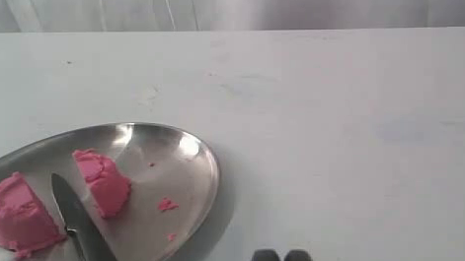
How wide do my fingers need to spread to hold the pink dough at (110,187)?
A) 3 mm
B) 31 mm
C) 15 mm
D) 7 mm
B
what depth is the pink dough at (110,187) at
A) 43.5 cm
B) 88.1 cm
A
